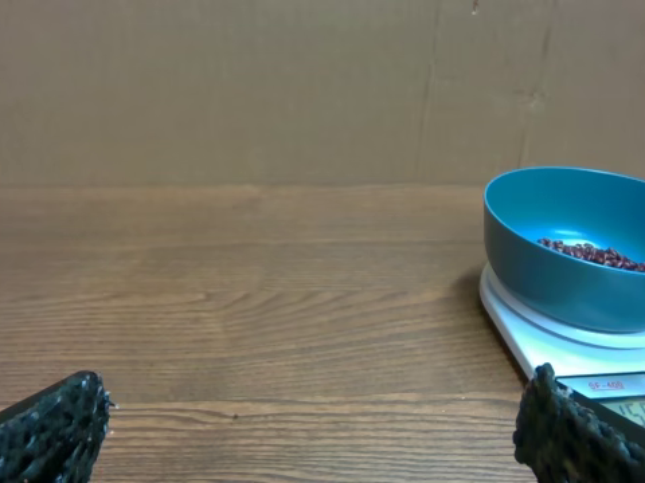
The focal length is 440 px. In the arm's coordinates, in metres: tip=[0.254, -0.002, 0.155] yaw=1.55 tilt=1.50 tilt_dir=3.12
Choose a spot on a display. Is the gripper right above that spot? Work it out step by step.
Display: pixel (638, 409)
Going straight down, the gripper lands: below the image
Error right in the image ≈ 0.200 m
Error up in the image ≈ 0.113 m
Image right, in the arm's axes = (cos(yaw), sin(yaw)) = (cos(1.55), sin(1.55)) = (0.021, 1.000)
Image up, in the arm's axes = (-sin(yaw), cos(yaw)) = (-1.000, 0.021)
Move = error right × image right + error up × image up = 0.200 × (0.021, 1.000) + 0.113 × (-1.000, 0.021) = (-0.109, 0.202) m
New position = tip + move = (0.254, -0.002) + (-0.109, 0.202) = (0.145, 0.200) m
Length of the move = √((-0.109)² + 0.202²) = 0.230 m
Lined up (within 0.02 m)? 0.230 ≥ 0.02, so no
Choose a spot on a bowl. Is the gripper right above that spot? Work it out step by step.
Bowl: pixel (577, 205)
Going straight down, the gripper lands: below the image
Error right in the image ≈ 0.232 m
Error up in the image ≈ 0.289 m
Image right, in the arm's axes = (cos(yaw), sin(yaw)) = (cos(1.55), sin(1.55)) = (0.021, 1.000)
Image up, in the arm's axes = (-sin(yaw), cos(yaw)) = (-1.000, 0.021)
Move = error right × image right + error up × image up = 0.232 × (0.021, 1.000) + 0.289 × (-1.000, 0.021) = (-0.284, 0.238) m
New position = tip + move = (0.254, -0.002) + (-0.284, 0.238) = (-0.030, 0.236) m
Length of the move = √((-0.284)² + 0.238²) = 0.371 m
Lined up (within 0.02 m)? 0.371 ≥ 0.02, so no
